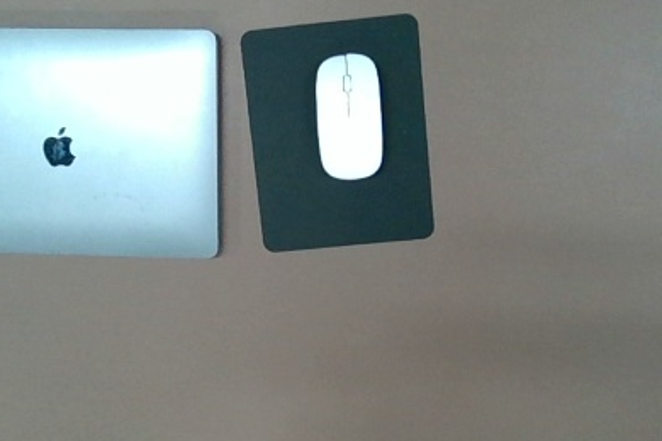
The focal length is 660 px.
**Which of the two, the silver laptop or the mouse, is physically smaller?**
The mouse

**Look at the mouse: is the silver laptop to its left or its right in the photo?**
Left

